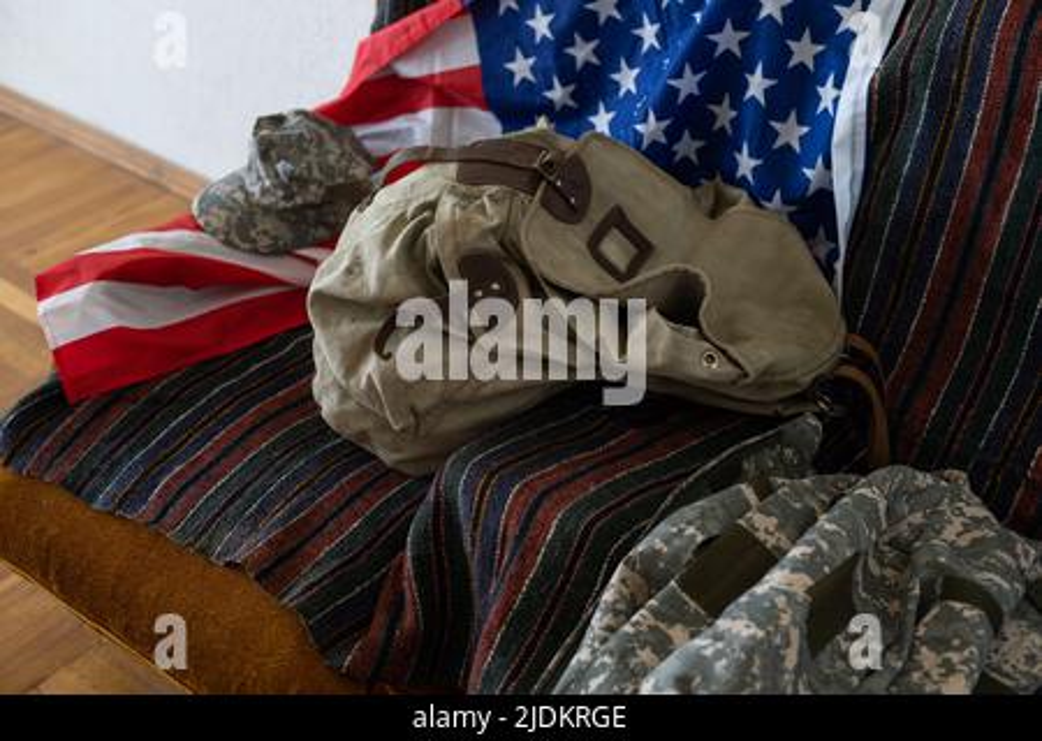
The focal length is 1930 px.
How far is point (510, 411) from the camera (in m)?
1.675
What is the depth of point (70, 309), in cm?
183.6
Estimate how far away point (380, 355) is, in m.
1.671
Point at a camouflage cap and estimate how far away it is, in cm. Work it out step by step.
Pixel: (288, 186)
Edge pixels: (207, 232), (360, 144)
Apparent span = √((360 - 207)² + (232 - 144)²) = 177 px
Physical span ≈ 17.5 cm
Distance = focal length × physical span / apparent span = 1930 × 17.5 / 177 = 190.8 cm
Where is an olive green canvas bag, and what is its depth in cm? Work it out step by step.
Pixel: (568, 251)
Edge pixels: (313, 292), (827, 283)
Apparent span = √((827 - 313)² + (292 - 283)²) = 514 px
Physical span ≈ 44.9 cm
Distance = focal length × physical span / apparent span = 1930 × 44.9 / 514 = 168.6 cm
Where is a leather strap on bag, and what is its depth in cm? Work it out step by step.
Pixel: (510, 172)
Edge pixels: (399, 151), (591, 188)
Apparent span = √((591 - 399)² + (188 - 151)²) = 196 px
Physical span ≈ 17.2 cm
Distance = focal length × physical span / apparent span = 1930 × 17.2 / 196 = 169.4 cm
